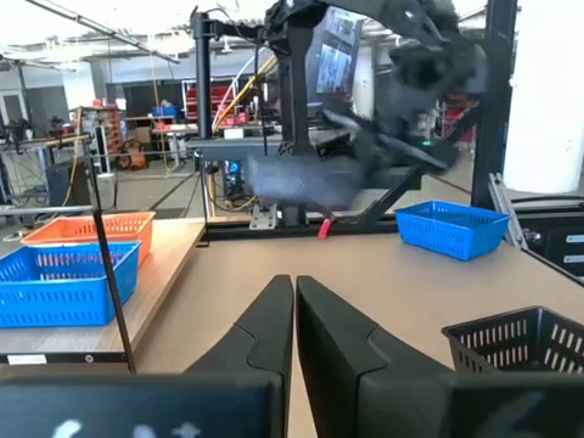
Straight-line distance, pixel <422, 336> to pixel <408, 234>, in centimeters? 29.0 centimeters.
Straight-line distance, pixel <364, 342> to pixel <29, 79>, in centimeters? 452.9 centimeters.
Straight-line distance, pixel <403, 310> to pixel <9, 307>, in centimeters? 44.9 centimeters.
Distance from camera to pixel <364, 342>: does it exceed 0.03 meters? Yes.
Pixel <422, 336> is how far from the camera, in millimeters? 454 millimeters.
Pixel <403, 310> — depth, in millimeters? 506 millimeters.
